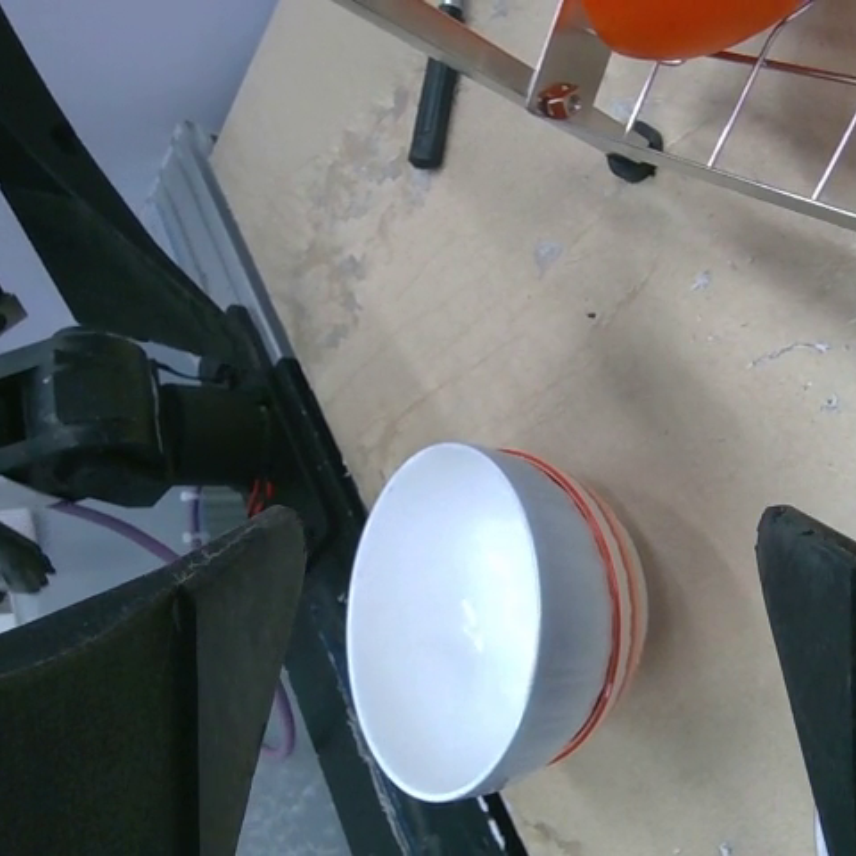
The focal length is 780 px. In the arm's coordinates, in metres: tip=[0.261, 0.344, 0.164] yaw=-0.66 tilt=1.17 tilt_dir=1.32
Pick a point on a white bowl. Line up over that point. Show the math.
White bowl: pixel (494, 614)
Going straight down, the gripper lands at: (845, 522)
Gap right in the picture ≈ -0.132 m
Gap up in the picture ≈ -0.037 m
Picture right, in the arm's axes = (cos(yaw), sin(yaw)) = (cos(-0.66), sin(-0.66)) = (0.790, -0.613)
Picture up, in the arm's axes = (-sin(yaw), cos(yaw)) = (0.613, 0.790)
Move = gap right × picture right + gap up × picture up = -0.132 × (0.790, -0.613) + (-0.037) × (0.613, 0.790) = (-0.127, 0.052) m
Target = tip + move = (0.261, 0.344) + (-0.127, 0.052) = (0.134, 0.396) m
Distance to move = √((-0.127)² + 0.052²) = 0.137 m
Lined up before the move (within 0.02 m)? 0.137 ≥ 0.02, so no
